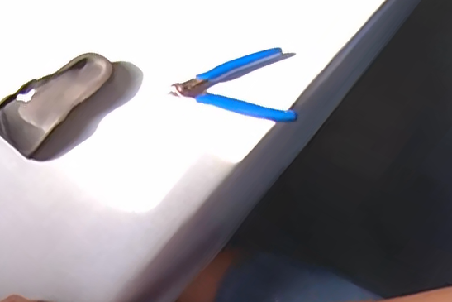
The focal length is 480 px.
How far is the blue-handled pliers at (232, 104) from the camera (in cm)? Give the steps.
Opposite edges: (171, 86), (296, 118)
Real span across the view ≈ 12.4 cm
Apparent span = sqrt((296 - 171)^2 + (118 - 86)^2) = 129 px
Depth = focal length * real span / apparent span = 480 * 12.4 / 129 = 46.1 cm
